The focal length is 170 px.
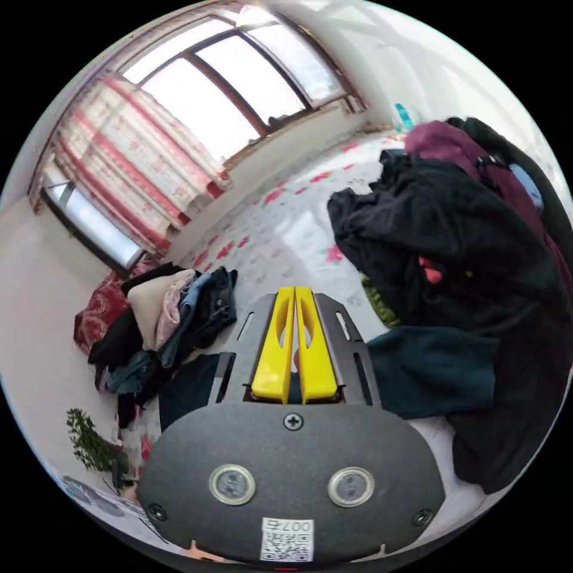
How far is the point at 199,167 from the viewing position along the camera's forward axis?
1218 millimetres

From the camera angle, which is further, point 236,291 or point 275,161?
point 275,161

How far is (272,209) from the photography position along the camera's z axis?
1088 millimetres

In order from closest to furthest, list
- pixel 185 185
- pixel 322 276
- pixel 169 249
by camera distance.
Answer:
pixel 322 276 < pixel 185 185 < pixel 169 249

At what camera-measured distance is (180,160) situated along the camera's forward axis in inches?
43.21

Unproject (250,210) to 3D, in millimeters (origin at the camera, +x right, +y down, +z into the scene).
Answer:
(-322, -723, 1358)

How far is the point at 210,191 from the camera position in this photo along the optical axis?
4.609 ft

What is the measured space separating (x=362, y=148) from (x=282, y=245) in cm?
119.8

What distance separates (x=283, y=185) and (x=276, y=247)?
893 millimetres

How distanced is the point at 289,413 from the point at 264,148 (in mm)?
1969

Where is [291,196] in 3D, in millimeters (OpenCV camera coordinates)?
(33, -658, 1045)

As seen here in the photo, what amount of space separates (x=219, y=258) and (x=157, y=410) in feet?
3.36

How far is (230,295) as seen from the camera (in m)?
0.70

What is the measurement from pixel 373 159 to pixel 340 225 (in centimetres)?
82.5

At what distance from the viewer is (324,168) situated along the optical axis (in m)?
1.09

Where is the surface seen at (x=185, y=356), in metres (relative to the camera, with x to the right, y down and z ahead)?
(-0.477, 0.304, 0.672)

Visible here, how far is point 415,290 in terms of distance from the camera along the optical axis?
0.818ft

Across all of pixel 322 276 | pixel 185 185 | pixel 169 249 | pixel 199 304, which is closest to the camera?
pixel 322 276

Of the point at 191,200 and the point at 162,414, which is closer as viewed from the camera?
the point at 162,414

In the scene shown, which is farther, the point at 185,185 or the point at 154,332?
the point at 185,185

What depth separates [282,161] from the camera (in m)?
1.46

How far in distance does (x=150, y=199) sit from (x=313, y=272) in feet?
5.89

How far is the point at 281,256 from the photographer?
0.70 metres
